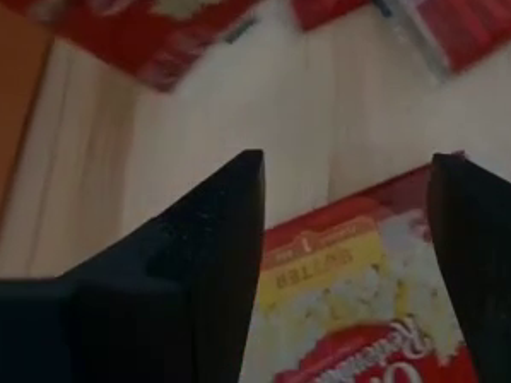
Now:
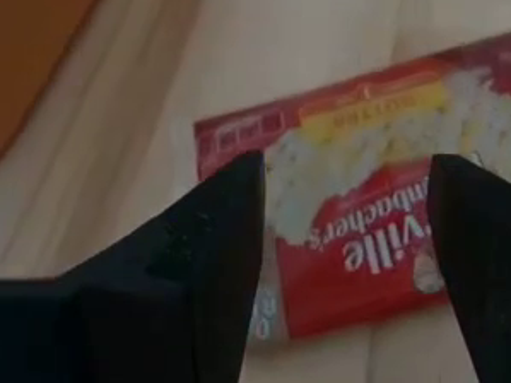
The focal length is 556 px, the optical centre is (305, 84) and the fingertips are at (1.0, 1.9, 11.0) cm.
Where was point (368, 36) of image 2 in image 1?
[305, 159]
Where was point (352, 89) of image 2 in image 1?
[292, 240]
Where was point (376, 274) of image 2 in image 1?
out of view
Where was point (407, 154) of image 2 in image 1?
[347, 321]
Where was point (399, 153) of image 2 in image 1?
[339, 320]
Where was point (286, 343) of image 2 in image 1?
out of view
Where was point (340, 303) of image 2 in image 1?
out of view
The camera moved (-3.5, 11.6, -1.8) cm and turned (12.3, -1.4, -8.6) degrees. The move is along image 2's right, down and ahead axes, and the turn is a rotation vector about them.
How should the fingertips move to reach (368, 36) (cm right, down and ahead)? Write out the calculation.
Same point in image 1: (305, 159)
Lens distortion: small
Corrected for the turn = (305, 159) rotated by (-12.3, 1.4, 8.6) degrees = (298, 286)
Parallax in y = 286 − 36 = 250 px
Pixels from centre = 286 − 84 = 202 px
Depth = (focal length × move down − pixels from centre × move ahead) / parallax = (556 × 11.6 − 202 × (-1.8)) / 250 = (6449.6 − (-363.6)) / 250 = 6813.2 / 250 = 27.3 cm
Right of the camera = (x − centre x) × depth / focal length = (368 − 305) × 27.3 / 556 = 3.1 cm
Down from the camera = (y − centre y) × depth / focal length = (36 − 84) × 27.3 / 556 = -2.4 cm
From the fingertips = (right, down, depth) − fingertips = (3.1, -2.4, 27.3) − (1.0, 1.9, 11.0) = (2.1, -4.3, 16.3) cm
Between the fingers? no
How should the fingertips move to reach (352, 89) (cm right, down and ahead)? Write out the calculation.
Same point in image 1: (292, 240)
Lens distortion: small
Corrected for the turn = (292, 240) rotated by (-12.3, 1.4, 8.6) degrees = (270, 375)
Parallax in y = 375 − 89 = 286 px
Pixels from centre = 375 − 84 = 291 px
Depth = (focal length × move down − pixels from centre × move ahead) / parallax = (556 × 11.6 − 291 × (-1.8)) / 286 = (6449.6 − (-523.8)) / 286 = 6973.4 / 286 = 24.4 cm
Right of the camera = (x − centre x) × depth / focal length = (352 − 305) × 24.4 / 556 = 2.1 cm
Down from the camera = (y − centre y) × depth / focal length = (89 − 84) × 24.4 / 556 = 0.2 cm
From the fingertips = (right, down, depth) − fingertips = (2.1, 0.2, 24.4) − (1.0, 1.9, 11.0) = (1.1, -1.7, 13.4) cm
Between the fingers? no
